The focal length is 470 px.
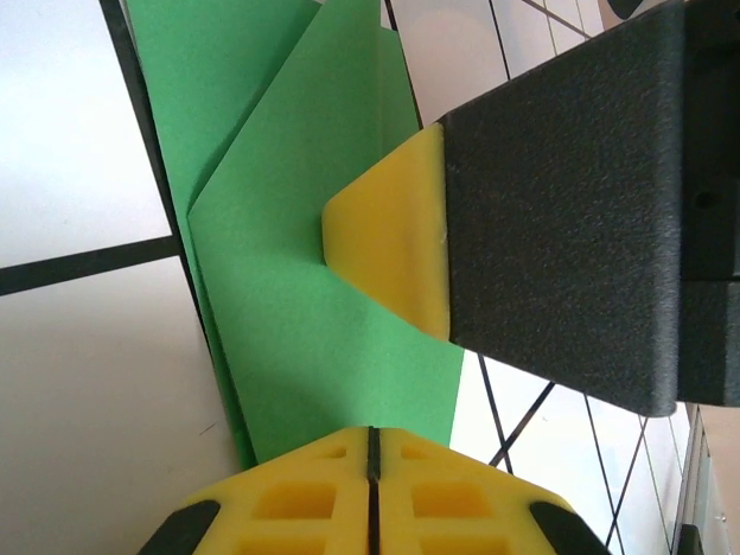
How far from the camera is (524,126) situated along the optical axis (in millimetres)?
68

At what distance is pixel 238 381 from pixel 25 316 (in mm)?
39

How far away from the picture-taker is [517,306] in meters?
0.072

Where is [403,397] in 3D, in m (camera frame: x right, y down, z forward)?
(0.010, 0.034, 0.134)

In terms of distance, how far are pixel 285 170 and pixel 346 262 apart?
29 millimetres

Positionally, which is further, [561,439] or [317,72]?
[561,439]

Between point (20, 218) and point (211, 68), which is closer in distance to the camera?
point (20, 218)

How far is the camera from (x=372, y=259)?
0.091 meters

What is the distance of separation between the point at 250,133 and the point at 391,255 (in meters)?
0.047

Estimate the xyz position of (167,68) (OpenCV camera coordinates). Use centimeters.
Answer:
(-4.1, -4.2, 9.4)

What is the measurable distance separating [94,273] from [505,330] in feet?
0.225

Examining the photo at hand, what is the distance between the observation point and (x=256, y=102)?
11.0cm

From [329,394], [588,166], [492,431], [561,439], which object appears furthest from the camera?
[561,439]

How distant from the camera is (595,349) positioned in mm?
67

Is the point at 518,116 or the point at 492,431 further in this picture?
the point at 492,431

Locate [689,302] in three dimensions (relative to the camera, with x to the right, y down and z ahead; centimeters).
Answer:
(4.8, 0.4, 6.9)

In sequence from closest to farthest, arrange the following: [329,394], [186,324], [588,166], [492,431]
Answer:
[588,166] < [186,324] < [329,394] < [492,431]

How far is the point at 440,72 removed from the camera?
18.3 centimetres

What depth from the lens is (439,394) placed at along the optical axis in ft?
0.483

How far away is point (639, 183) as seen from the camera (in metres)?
0.062

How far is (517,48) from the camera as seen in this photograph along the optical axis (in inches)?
10.05

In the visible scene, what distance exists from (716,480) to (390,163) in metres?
0.691
